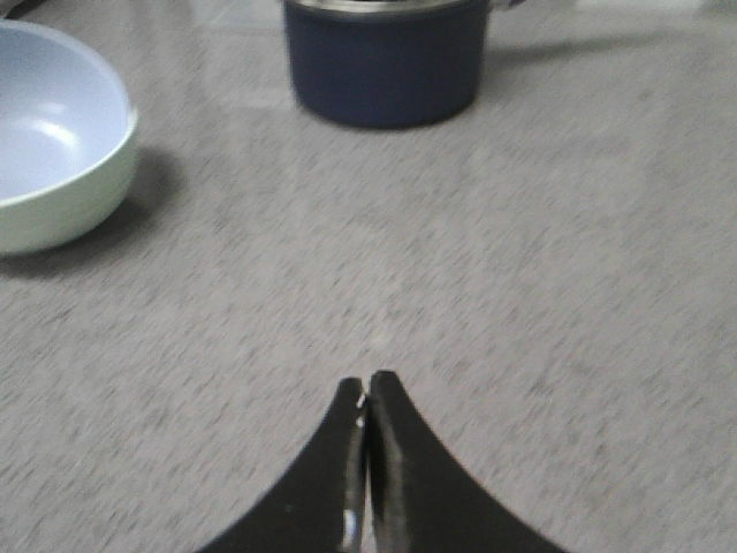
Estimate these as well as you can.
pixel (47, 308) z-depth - 31 centimetres
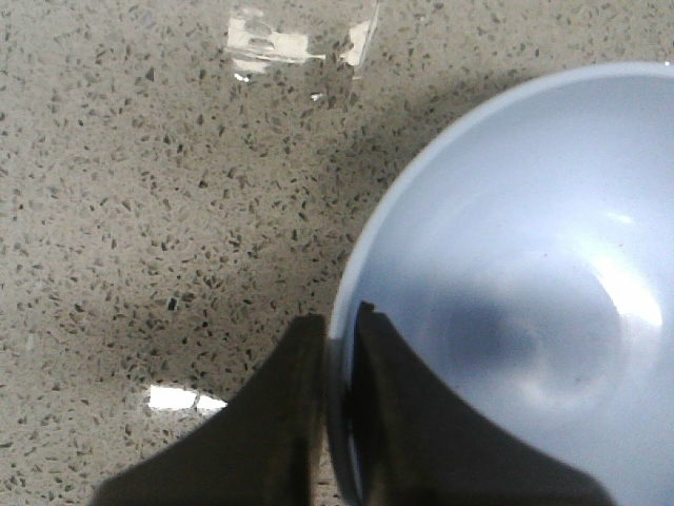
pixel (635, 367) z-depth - 16 centimetres
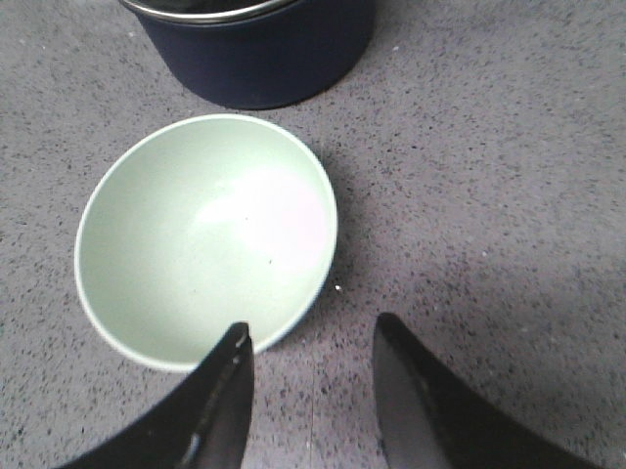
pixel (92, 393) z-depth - 28 centimetres
